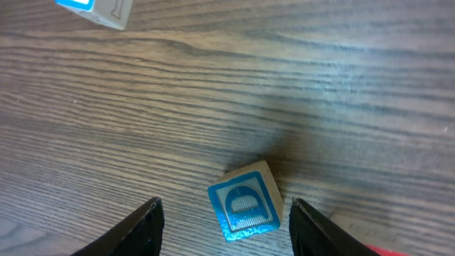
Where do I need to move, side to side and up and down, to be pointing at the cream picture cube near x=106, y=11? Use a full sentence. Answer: The in-plane displacement between the gripper axis and the cream picture cube near x=106, y=11 amounts to 7.7 cm left and 7.8 cm up.
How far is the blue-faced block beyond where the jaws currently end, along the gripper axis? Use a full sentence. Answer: Ignoring sideways offset, the blue-faced block is ahead of the fingertips along the gripper's axis by 1.5 cm.
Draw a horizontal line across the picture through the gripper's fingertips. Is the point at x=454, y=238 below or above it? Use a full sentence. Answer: In the picture, the point at x=454, y=238 is below the gripper's fingertips.
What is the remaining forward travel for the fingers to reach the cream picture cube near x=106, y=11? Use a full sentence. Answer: The along-axis distance from the fingertips to the cream picture cube near x=106, y=11 works out to 9.2 cm.
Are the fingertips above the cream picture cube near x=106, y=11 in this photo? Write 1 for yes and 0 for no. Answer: 0.
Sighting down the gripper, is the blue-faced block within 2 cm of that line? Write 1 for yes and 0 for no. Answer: 1
